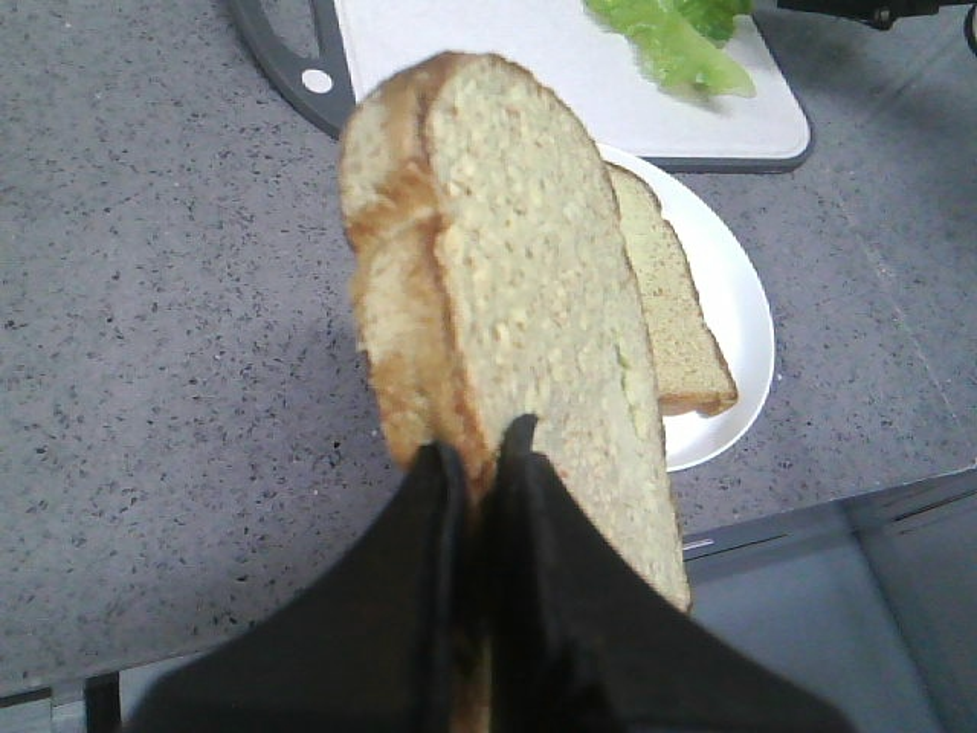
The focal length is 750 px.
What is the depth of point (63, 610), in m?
0.247
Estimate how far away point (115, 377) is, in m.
0.286
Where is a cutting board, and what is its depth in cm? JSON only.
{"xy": [721, 133], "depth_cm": 46.6}
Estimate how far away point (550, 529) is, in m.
0.093
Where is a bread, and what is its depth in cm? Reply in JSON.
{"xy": [696, 382], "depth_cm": 34.7}
